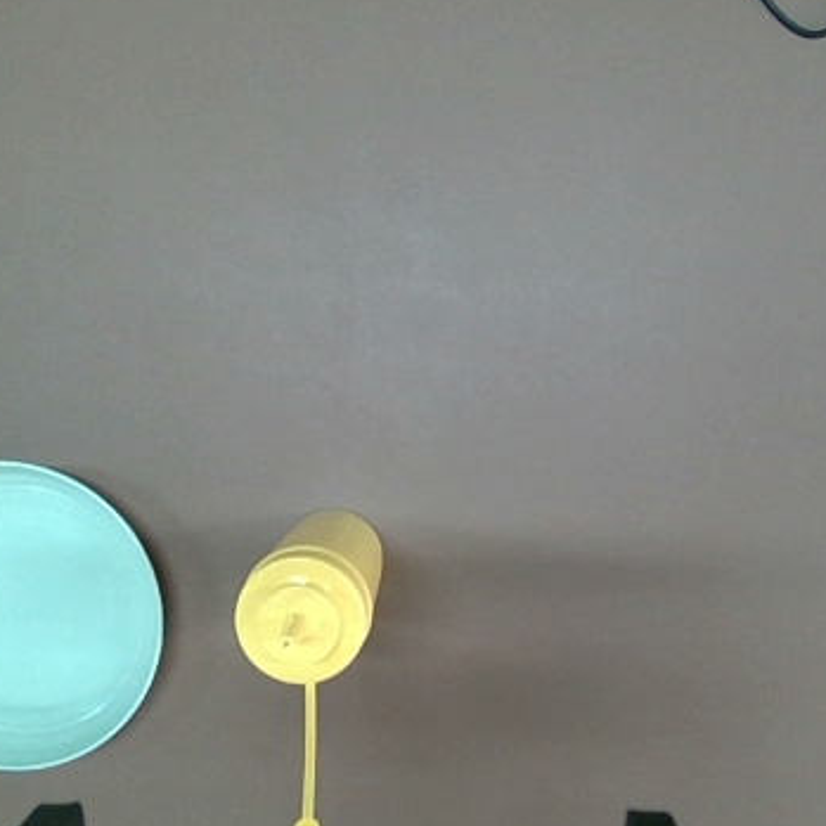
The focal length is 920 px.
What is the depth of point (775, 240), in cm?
56.0
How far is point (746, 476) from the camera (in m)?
0.576
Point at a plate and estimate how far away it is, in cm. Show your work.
Pixel: (5, 595)
Opposite edges: (8, 462), (8, 768)
Size in pixels = 768 - 462 = 306 px
Real size ≈ 19.5 cm
Distance from the camera = focal length · real size / size in pixels = 920 · 19.5 / 306 = 58.6 cm
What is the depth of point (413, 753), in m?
0.599
